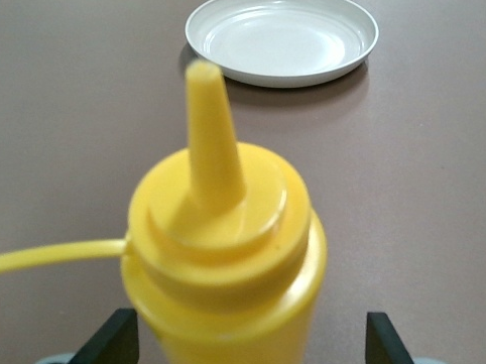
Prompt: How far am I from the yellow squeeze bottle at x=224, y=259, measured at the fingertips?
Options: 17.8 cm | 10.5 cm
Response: 10.5 cm

